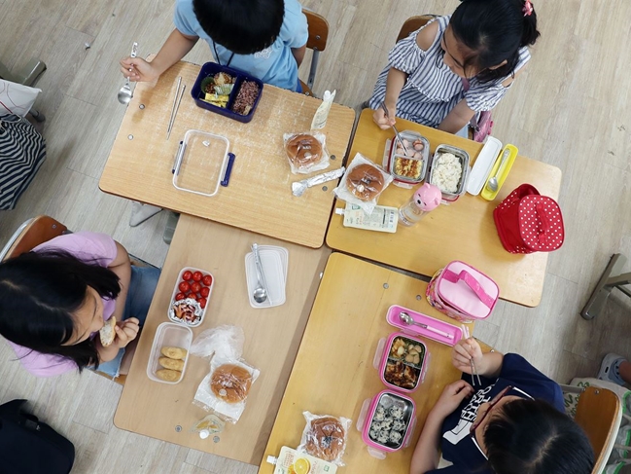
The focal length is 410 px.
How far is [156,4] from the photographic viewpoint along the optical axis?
2363 millimetres

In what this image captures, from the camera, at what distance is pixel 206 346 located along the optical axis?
1.32 metres

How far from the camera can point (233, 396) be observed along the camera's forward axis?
4.19 feet

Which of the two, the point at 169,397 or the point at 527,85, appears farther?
the point at 527,85

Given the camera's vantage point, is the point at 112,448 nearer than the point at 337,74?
Yes

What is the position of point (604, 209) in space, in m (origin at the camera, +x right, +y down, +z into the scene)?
(1.65, -0.16, 2.35)

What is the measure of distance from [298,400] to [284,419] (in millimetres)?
72

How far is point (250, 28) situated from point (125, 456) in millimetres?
1917

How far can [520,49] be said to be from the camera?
1340 millimetres

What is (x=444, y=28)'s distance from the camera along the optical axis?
4.58ft

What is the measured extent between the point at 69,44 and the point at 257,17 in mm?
1762

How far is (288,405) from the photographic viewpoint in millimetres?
1300

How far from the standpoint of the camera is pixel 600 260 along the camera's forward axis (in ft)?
7.51

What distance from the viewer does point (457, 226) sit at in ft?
4.73

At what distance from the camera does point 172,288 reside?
1362 millimetres

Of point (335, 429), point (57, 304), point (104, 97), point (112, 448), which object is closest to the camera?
point (57, 304)

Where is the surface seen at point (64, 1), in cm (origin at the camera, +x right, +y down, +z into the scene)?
(-146, -137, 234)

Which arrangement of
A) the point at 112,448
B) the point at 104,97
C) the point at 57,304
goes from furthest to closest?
the point at 104,97 → the point at 112,448 → the point at 57,304

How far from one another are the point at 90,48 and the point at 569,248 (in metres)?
2.92

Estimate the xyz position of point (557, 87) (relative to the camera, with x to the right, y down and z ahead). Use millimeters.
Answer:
(1461, -904, 2480)

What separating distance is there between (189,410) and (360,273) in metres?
0.71

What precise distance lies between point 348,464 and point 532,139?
2.08m

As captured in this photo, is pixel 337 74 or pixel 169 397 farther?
pixel 337 74
